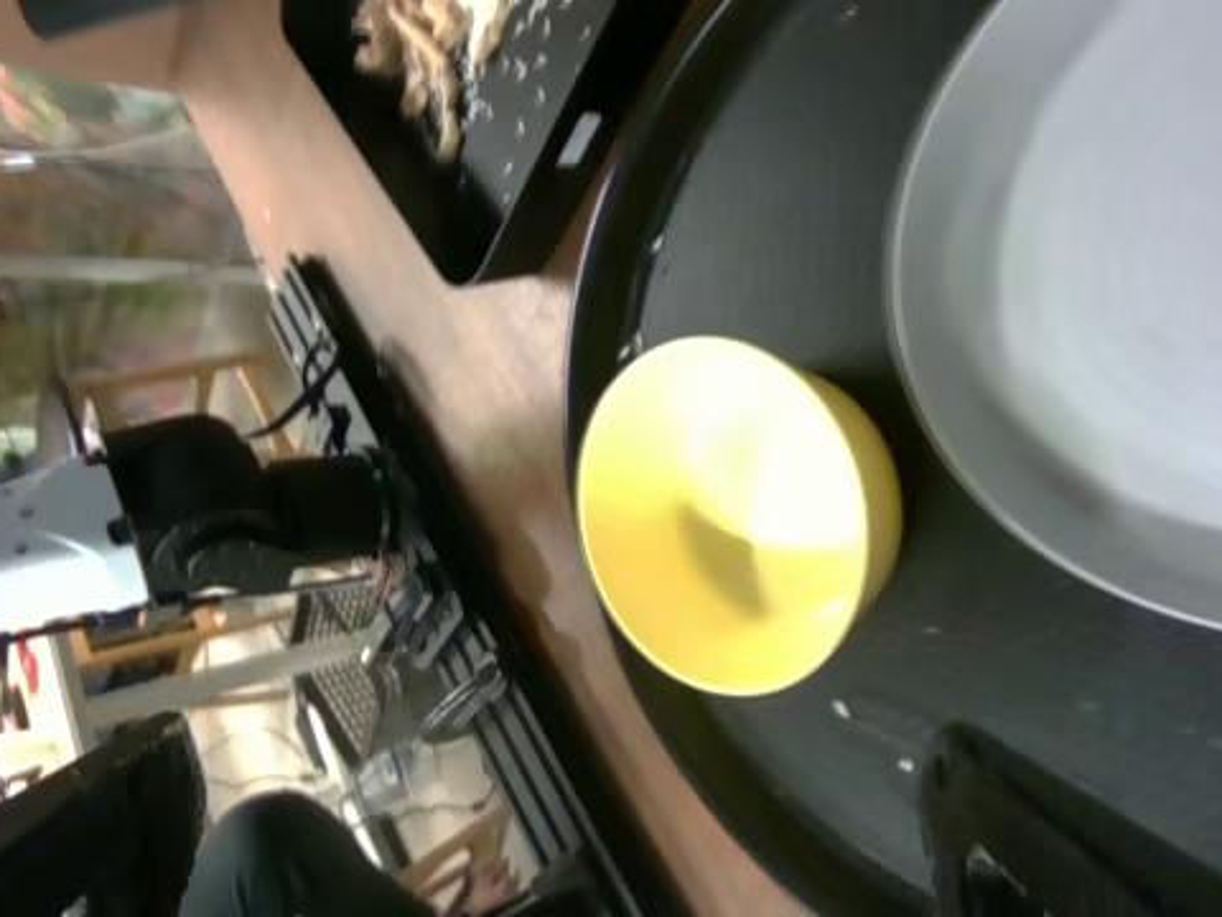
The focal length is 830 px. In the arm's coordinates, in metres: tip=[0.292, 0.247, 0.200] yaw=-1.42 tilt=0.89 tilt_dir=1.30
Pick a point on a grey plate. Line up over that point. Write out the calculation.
Grey plate: at (1129, 266)
Going straight down, the gripper lands at: (1083, 538)
Offset right in the picture ≈ 0.003 m
Offset up in the picture ≈ 0.073 m
Picture right, in the arm's axes = (cos(yaw), sin(yaw)) = (cos(-1.42), sin(-1.42)) = (0.150, -0.989)
Picture up, in the arm's axes = (-sin(yaw), cos(yaw)) = (0.989, 0.150)
Move = offset right × picture right + offset up × picture up = 0.003 × (0.150, -0.989) + 0.073 × (0.989, 0.150) = (0.073, 0.008) m
New position = tip + move = (0.292, 0.247) + (0.073, 0.008) = (0.365, 0.255) m
Length of the move = √(0.073² + 0.008²) = 0.073 m
Lined up before moving (within 0.02 m)? 0.073 ≥ 0.02, so no
